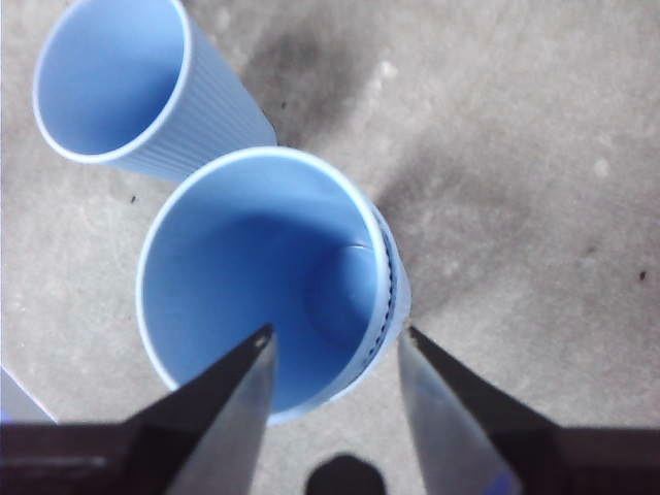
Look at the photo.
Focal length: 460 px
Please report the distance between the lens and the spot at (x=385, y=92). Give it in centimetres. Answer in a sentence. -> The depth of the spot at (x=385, y=92) is 27.5 cm.
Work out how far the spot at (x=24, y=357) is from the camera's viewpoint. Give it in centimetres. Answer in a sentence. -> Seen from the camera, the spot at (x=24, y=357) lies at a depth of 32.8 cm.
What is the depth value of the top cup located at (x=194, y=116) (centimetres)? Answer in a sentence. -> From the lens, the top cup located at (x=194, y=116) is about 19.7 cm away.
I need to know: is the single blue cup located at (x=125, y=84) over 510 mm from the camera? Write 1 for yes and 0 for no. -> 0
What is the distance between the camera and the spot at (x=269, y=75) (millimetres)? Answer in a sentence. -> In camera coordinates, the spot at (x=269, y=75) has a depth of 302 mm.
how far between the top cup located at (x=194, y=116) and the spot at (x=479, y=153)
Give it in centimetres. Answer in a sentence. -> The actual distance between the top cup located at (x=194, y=116) and the spot at (x=479, y=153) is close to 14.7 cm.
